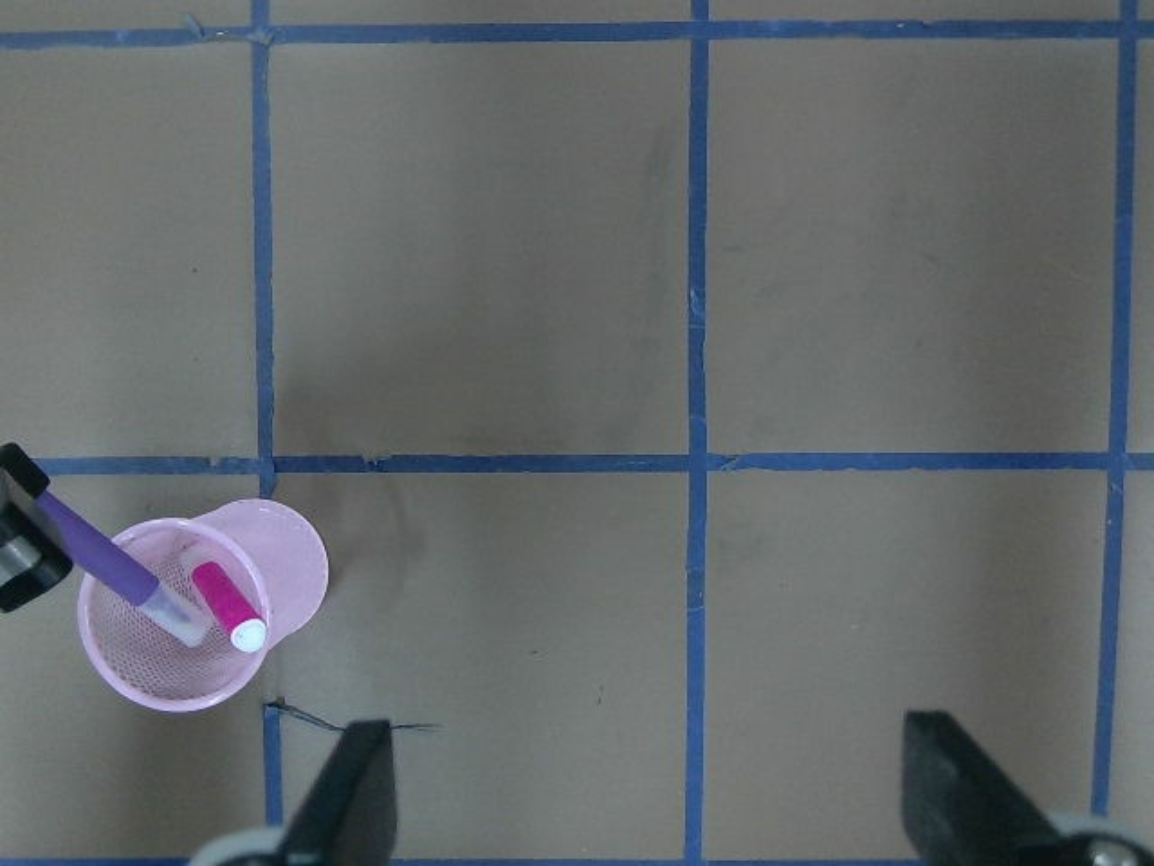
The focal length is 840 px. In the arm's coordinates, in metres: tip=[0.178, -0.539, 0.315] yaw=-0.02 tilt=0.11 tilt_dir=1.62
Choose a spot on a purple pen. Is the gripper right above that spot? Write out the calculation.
Purple pen: pixel (94, 551)
Where the gripper would land: (608, 533)
Error right in the picture ≈ -0.220 m
Error up in the picture ≈ 0.013 m (as if seen from straight overhead; perspective puts the point's pixel below the landing spot)
Picture right, in the arm's axes = (cos(yaw), sin(yaw)) = (cos(-0.02), sin(-0.02)) = (1.000, -0.020)
Picture up, in the arm's axes = (-sin(yaw), cos(yaw)) = (0.020, 1.000)
Move = error right × picture right + error up × picture up = -0.220 × (1.000, -0.020) + 0.013 × (0.020, 1.000) = (-0.220, 0.017) m
Target = tip + move = (0.178, -0.539) + (-0.220, 0.017) = (-0.042, -0.522) m
Length of the move = √((-0.220)² + 0.017²) = 0.221 m
Lined up (within 0.02 m)? 0.221 ≥ 0.02, so no
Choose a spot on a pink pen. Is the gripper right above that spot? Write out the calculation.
Pink pen: pixel (242, 623)
Where the gripper would land: (608, 533)
Error right in the picture ≈ -0.166 m
Error up in the picture ≈ -0.023 m
Picture right, in the arm's axes = (cos(yaw), sin(yaw)) = (cos(-0.02), sin(-0.02)) = (1.000, -0.020)
Picture up, in the arm's axes = (-sin(yaw), cos(yaw)) = (0.020, 1.000)
Move = error right × picture right + error up × picture up = -0.166 × (1.000, -0.020) + (-0.023) × (0.020, 1.000) = (-0.166, -0.020) m
Target = tip + move = (0.178, -0.539) + (-0.166, -0.020) = (0.012, -0.559) m
Length of the move = √((-0.166)² + (-0.020)²) = 0.167 m
Lined up (within 0.02 m)? 0.167 ≥ 0.02, so no
